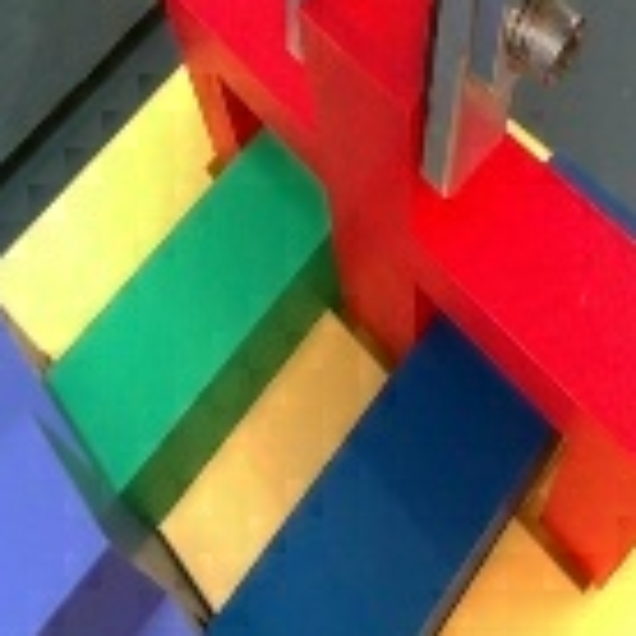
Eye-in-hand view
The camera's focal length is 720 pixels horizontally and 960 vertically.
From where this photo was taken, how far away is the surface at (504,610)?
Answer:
19.2 centimeters
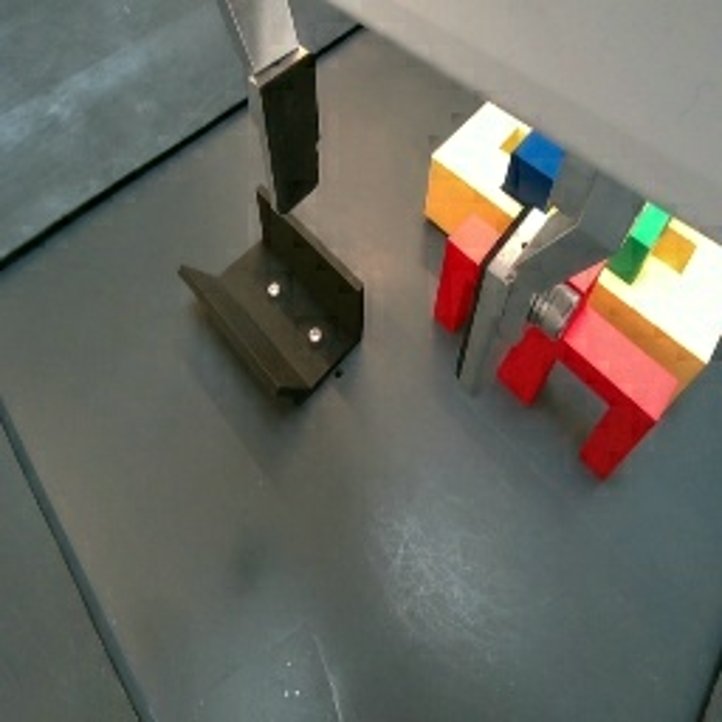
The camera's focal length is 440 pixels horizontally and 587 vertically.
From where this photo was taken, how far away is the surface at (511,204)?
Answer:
34.7 centimeters
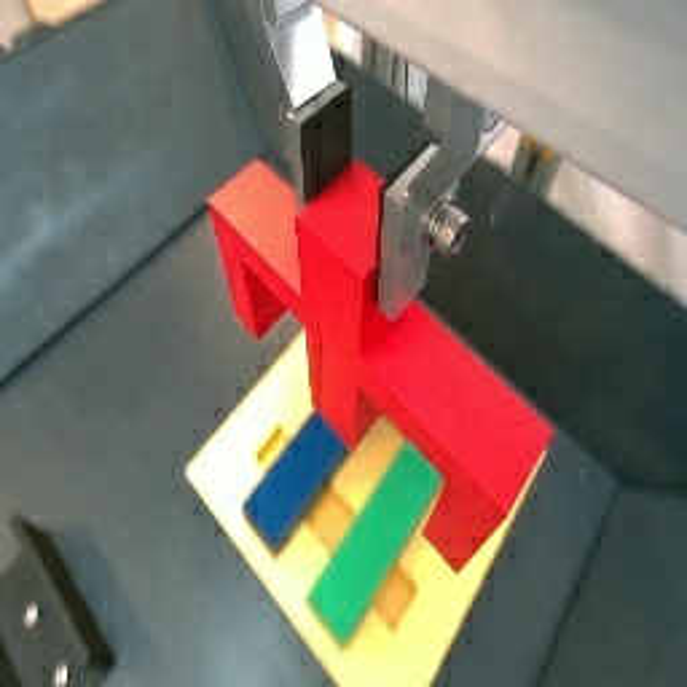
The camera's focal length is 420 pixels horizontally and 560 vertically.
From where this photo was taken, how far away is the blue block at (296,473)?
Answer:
33.8 centimeters
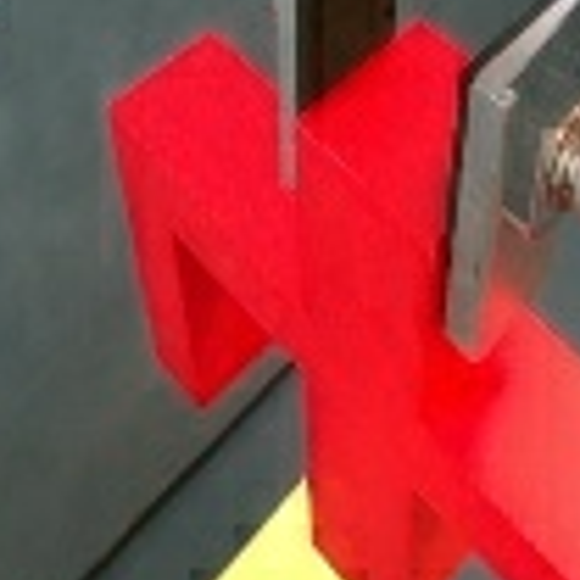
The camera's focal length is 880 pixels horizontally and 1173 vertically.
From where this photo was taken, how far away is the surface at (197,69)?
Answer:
21.1 centimeters
